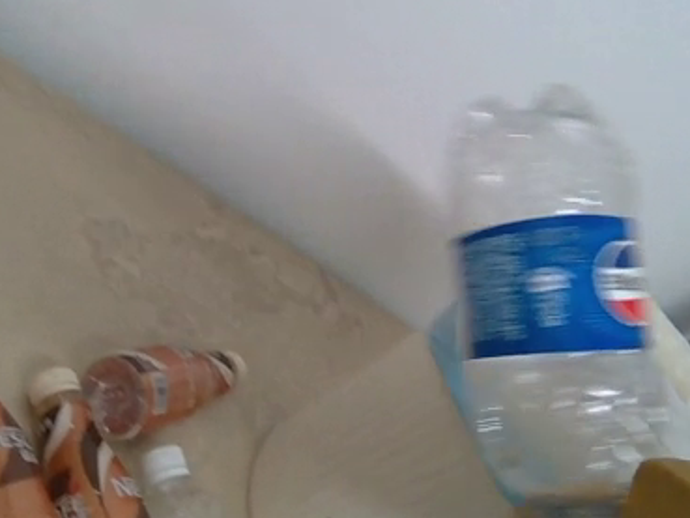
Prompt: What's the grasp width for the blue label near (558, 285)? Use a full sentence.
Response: For the blue label near (558, 285), the width is 5.4 cm.

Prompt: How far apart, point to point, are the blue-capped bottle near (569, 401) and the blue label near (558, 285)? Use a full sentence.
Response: distance from the blue-capped bottle near (569, 401) to the blue label near (558, 285) is roughly 3.5 cm

